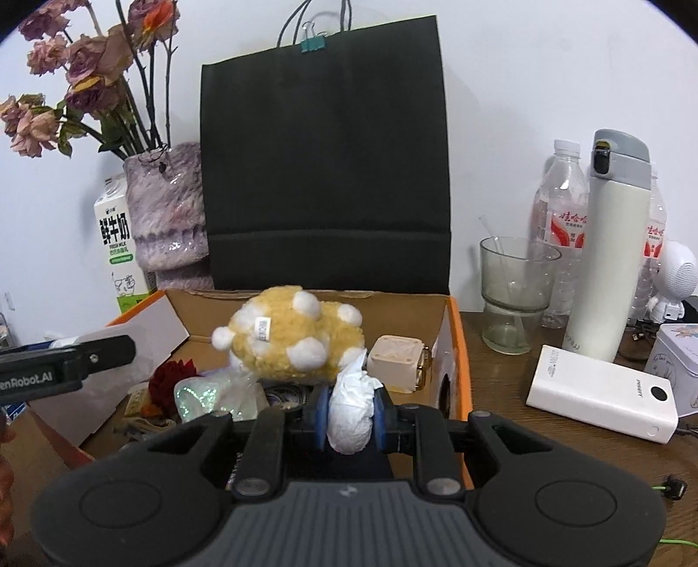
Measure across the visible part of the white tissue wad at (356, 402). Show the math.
True size: about 1.6 cm
Endpoints: (331, 396), (373, 406)
Apparent size = sqrt((373 - 331)^2 + (406 - 396)^2) = 43 px
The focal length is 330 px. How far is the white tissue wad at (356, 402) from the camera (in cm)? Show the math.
Depth = focal length * true size / apparent size = 330 * 1.6 / 43 = 12.3 cm
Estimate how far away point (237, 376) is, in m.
0.19
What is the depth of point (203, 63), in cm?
32.5
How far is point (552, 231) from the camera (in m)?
0.30
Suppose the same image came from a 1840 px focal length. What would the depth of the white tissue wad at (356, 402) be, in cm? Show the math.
Depth = focal length * true size / apparent size = 1840 * 1.6 / 43 = 68.5 cm
